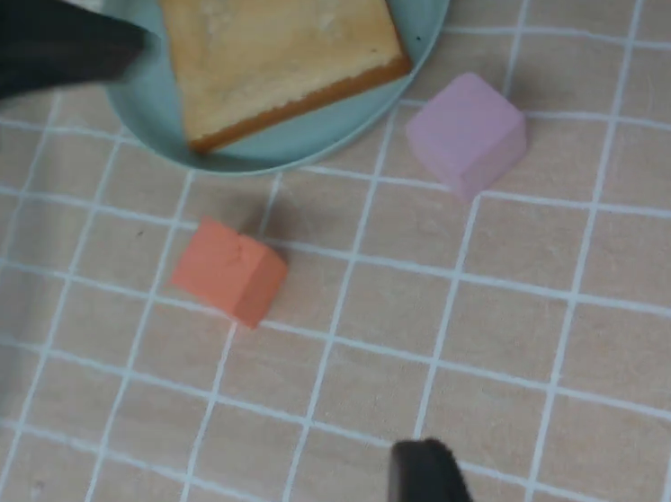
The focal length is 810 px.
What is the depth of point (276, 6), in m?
0.407
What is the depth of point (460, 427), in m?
0.343
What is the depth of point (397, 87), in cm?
39.1
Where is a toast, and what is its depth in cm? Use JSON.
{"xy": [281, 31], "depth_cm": 40.3}
